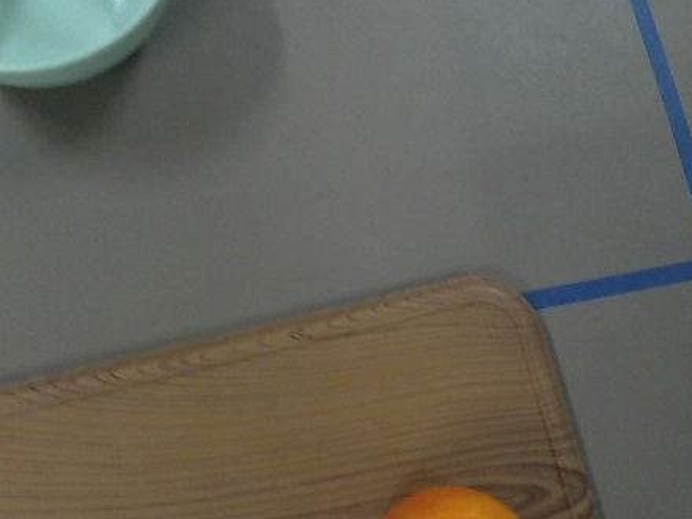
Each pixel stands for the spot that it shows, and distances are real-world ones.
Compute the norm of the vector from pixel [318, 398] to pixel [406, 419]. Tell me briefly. The distance is about 4.1 centimeters.
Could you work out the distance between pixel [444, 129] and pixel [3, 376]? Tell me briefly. Best guess: 24.3 centimeters.
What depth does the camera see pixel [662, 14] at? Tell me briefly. It's 40.9 centimeters away.
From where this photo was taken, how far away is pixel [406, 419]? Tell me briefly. Looks like 33.3 centimeters.
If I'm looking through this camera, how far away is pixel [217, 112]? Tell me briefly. The camera is 37.2 centimeters from pixel [217, 112].
